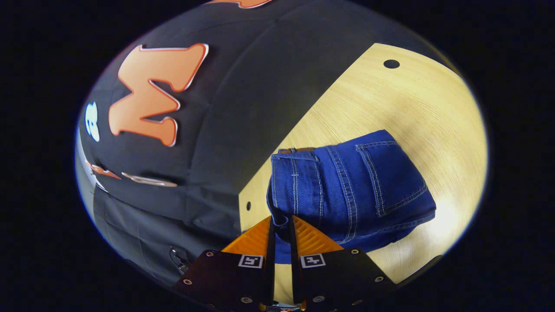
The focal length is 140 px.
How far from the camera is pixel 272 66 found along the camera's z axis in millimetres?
282

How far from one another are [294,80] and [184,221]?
1.133 metres

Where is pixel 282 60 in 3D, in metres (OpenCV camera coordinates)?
(0.010, -0.292, 0.273)

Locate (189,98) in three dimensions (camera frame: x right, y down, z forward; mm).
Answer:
(-233, -180, 273)

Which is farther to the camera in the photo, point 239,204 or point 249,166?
point 239,204

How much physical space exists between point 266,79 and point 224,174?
1.671 ft

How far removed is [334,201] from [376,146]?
11.5 centimetres

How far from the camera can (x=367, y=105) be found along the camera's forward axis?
249mm

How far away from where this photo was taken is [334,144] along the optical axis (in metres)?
0.321

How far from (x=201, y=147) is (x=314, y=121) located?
40.0cm

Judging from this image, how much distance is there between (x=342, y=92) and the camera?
32.0cm

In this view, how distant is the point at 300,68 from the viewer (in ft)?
0.984

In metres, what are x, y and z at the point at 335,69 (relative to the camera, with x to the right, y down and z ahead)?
(0.172, -0.305, 0.307)

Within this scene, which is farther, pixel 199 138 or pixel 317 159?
pixel 199 138

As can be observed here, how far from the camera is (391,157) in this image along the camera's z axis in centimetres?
14.8

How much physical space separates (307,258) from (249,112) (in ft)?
1.361

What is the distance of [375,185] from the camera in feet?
0.463

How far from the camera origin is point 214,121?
0.377m

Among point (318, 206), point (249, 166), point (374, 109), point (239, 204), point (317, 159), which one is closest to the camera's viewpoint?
point (318, 206)

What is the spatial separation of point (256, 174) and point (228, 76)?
51.6 cm

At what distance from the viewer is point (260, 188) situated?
610 mm

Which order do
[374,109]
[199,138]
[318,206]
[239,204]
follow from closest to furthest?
[318,206], [374,109], [199,138], [239,204]

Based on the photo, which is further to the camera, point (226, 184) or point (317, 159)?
point (226, 184)
